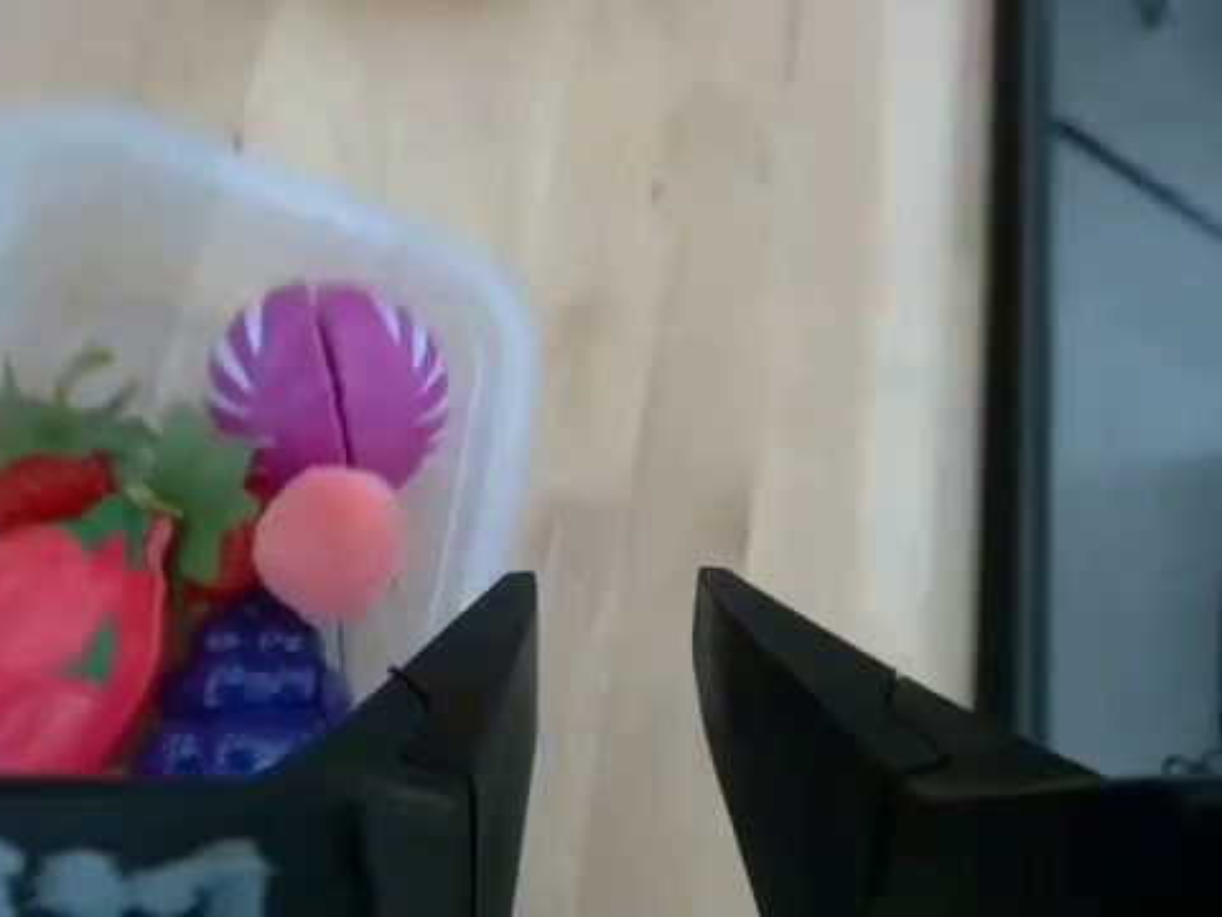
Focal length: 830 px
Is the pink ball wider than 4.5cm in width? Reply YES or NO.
NO
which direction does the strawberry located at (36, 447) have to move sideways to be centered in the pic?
Right
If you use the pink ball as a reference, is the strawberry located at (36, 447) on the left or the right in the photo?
Left
